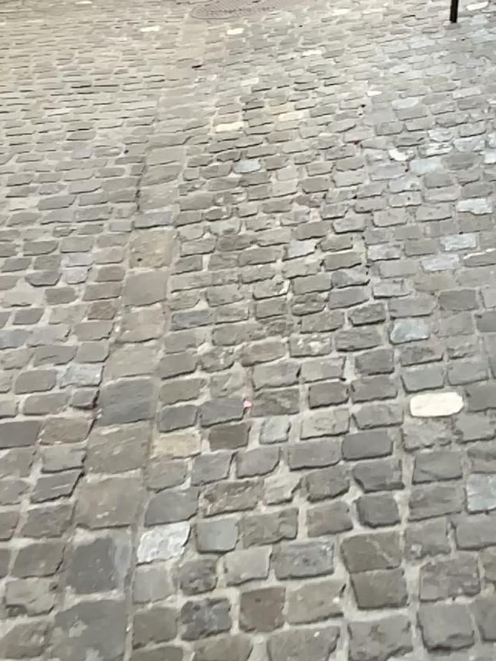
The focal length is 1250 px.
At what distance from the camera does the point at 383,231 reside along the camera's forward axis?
3.35 meters

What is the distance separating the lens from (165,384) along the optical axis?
2.85 m

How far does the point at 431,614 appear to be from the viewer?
2085 mm

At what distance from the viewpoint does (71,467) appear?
2622 millimetres

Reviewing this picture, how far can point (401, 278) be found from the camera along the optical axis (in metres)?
3.11

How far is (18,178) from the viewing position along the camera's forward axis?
4.08m

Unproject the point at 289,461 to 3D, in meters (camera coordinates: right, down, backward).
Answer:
(0.08, 0.25, -2.52)

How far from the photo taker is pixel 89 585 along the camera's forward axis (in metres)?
2.30

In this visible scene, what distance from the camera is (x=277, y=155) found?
3960 millimetres

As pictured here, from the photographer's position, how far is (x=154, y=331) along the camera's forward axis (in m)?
3.07
